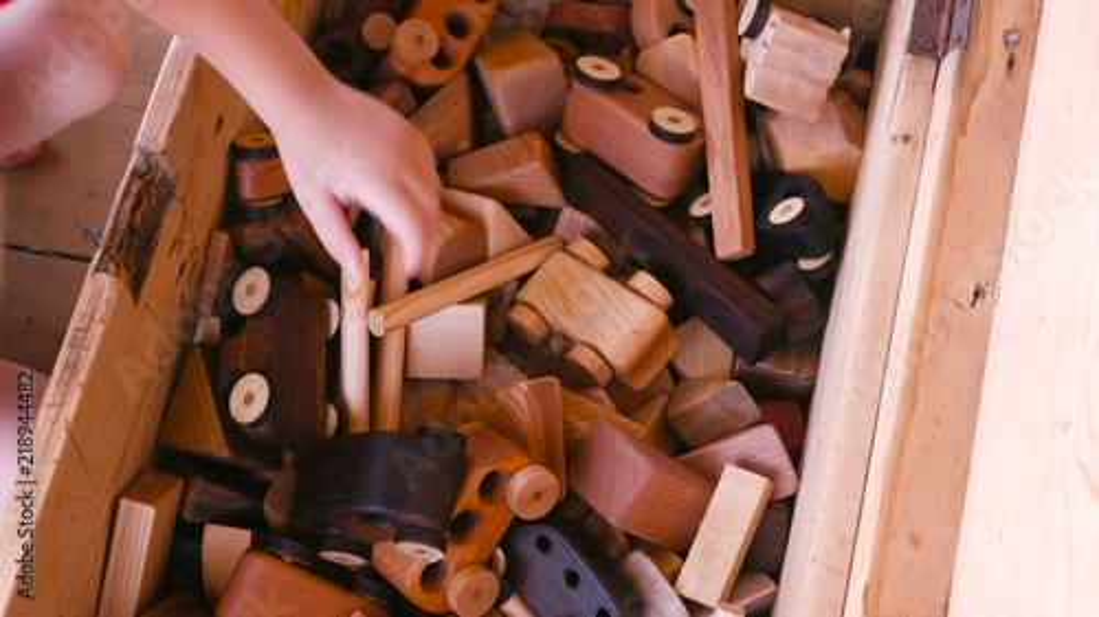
Question: What is the longest dimension of the wooden stick @ (462, 286)? Answer in m. Leave out the unit.
Answer: 0.109

Question: What width must the gripper clear to close on the wooden toy body @ (280, 365)? Answer in m. Leave out the unit.
Answer: 0.052

Question: The wooden toy car @ (634, 128) width? Answer in m. Leave out the unit.
Answer: 0.049

Question: I'm curious how long the wooden toy body @ (280, 365) is. Answer in m. Leave out the unit.
Answer: 0.084

